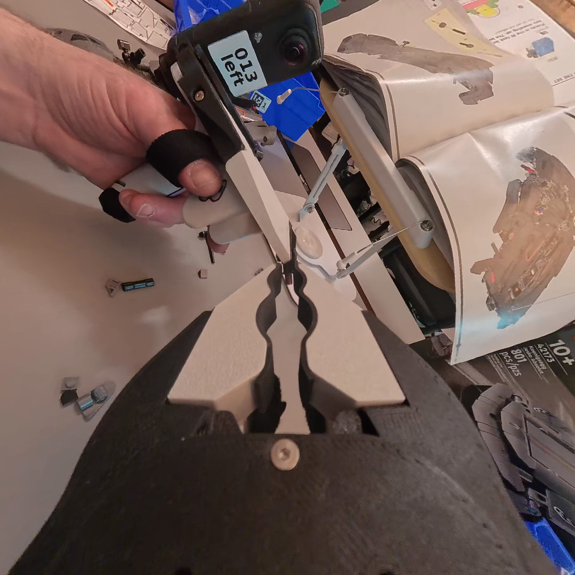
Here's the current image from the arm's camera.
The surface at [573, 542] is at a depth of 29.1 cm.
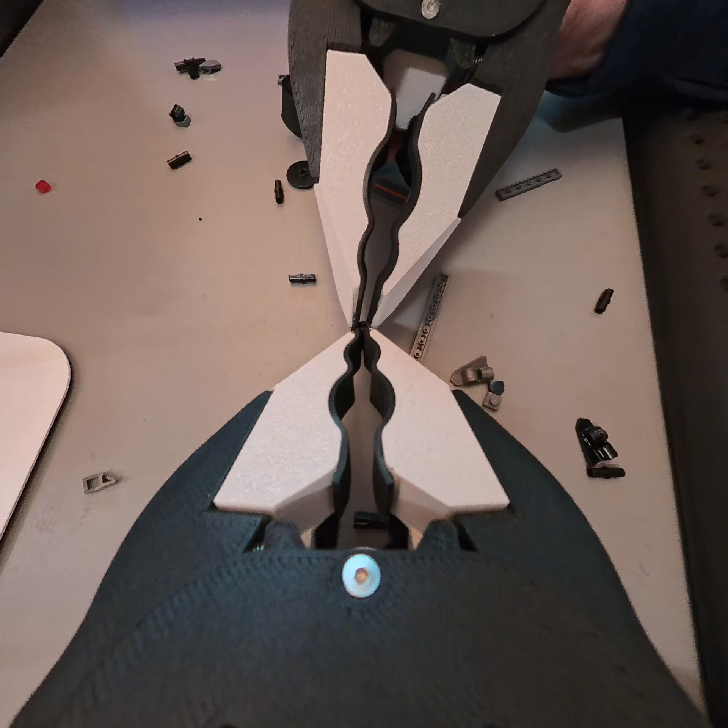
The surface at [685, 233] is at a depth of 17.9 cm.
